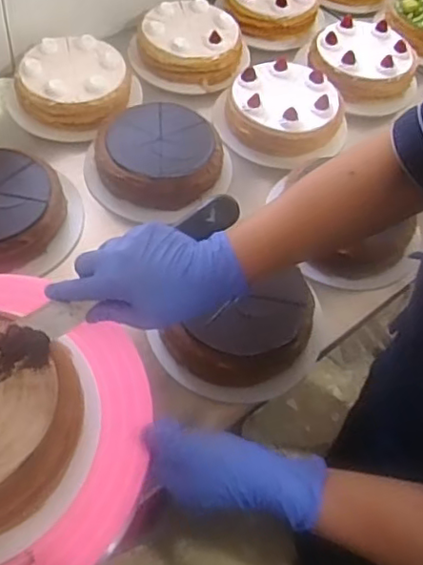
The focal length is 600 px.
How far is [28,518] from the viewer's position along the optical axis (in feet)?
1.583

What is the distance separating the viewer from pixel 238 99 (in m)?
0.880

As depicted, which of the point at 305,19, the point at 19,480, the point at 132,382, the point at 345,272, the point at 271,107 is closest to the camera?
the point at 19,480

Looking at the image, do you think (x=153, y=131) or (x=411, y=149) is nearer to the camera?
(x=411, y=149)

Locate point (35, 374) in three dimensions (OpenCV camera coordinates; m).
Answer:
(-0.139, 0.070, 0.490)

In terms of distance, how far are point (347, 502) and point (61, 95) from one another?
2.176ft

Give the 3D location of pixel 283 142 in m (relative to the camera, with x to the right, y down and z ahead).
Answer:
(0.105, -0.206, 0.863)

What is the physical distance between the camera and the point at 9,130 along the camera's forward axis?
0.926 metres

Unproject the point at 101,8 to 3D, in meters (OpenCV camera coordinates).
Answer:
(-0.194, -0.483, 1.001)

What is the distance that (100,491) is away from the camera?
0.502m

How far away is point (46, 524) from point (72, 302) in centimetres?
16.7

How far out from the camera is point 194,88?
0.956 m

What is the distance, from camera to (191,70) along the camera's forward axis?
0.949 meters

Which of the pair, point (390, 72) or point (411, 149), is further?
point (390, 72)

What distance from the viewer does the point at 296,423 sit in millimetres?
1476

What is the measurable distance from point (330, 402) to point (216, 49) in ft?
2.916

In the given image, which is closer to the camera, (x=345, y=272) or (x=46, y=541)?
(x=46, y=541)

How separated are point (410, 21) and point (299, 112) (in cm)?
35.0

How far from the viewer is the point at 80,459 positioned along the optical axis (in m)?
0.505

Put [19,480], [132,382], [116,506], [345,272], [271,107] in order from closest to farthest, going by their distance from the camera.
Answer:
[19,480] → [116,506] → [132,382] → [345,272] → [271,107]

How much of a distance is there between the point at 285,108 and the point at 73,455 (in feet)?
1.926

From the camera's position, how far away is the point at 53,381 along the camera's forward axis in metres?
0.489

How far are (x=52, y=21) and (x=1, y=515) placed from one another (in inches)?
31.29
